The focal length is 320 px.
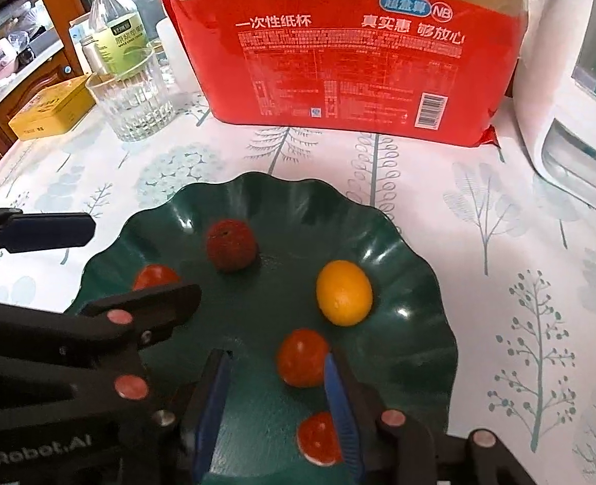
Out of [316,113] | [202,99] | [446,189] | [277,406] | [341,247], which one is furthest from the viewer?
[202,99]

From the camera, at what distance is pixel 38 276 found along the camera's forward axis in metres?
0.22

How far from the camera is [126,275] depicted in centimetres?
19.4

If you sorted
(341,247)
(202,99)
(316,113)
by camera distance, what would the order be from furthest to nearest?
(202,99), (316,113), (341,247)

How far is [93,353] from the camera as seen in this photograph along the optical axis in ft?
0.21

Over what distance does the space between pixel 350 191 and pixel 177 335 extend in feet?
0.54

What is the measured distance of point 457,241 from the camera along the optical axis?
210mm

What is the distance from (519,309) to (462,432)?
95 mm

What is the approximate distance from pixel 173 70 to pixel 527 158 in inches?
16.21

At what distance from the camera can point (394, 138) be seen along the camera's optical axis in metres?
0.28

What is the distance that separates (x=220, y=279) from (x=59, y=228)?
0.345 feet

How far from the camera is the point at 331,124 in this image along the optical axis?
278 mm

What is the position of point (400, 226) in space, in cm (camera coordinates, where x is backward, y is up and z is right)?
(-22.0, 1.3, 7.4)

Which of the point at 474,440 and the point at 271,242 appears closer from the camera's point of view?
the point at 474,440

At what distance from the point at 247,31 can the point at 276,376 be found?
0.24 meters

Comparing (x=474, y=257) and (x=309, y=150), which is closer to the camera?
(x=474, y=257)

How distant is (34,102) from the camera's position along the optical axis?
37.1 cm

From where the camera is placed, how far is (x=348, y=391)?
0.290 ft

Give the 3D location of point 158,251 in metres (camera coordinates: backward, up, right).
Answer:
(-0.205, -0.005, -0.097)

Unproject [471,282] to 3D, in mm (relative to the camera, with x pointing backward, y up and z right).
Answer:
(-192, -24, 120)

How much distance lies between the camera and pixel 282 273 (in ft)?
0.65

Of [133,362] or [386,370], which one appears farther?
[386,370]

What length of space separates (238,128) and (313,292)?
0.19 meters
